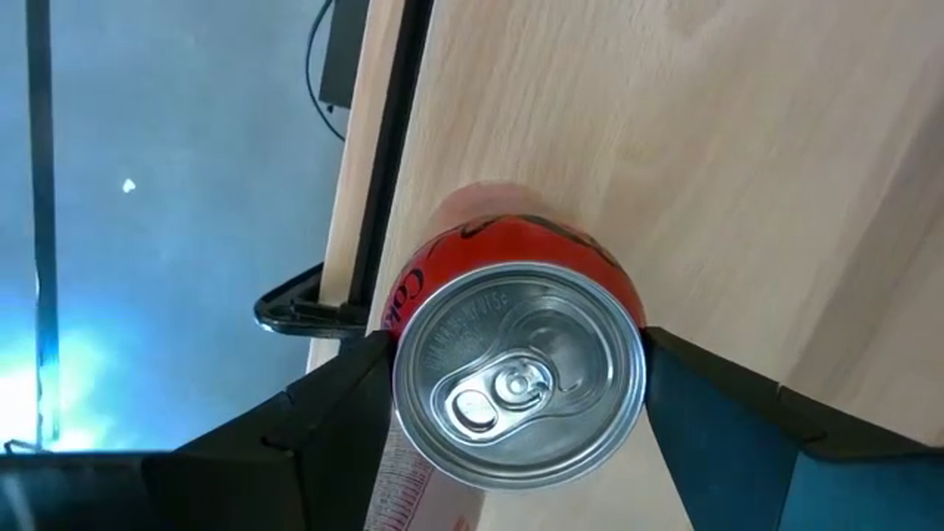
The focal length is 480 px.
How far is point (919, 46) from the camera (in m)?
0.170
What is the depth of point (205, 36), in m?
1.114
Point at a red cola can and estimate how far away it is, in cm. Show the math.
Pixel: (516, 317)
Edge pixels: (442, 469), (588, 235)
Size in the image = sqrt((588 - 442)^2 + (469 - 235)^2) = 276 px
Real size: about 6.0 cm
Distance = focal length * real size / size in the image = 480 * 6.0 / 276 = 10.4 cm
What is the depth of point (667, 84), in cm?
18.9
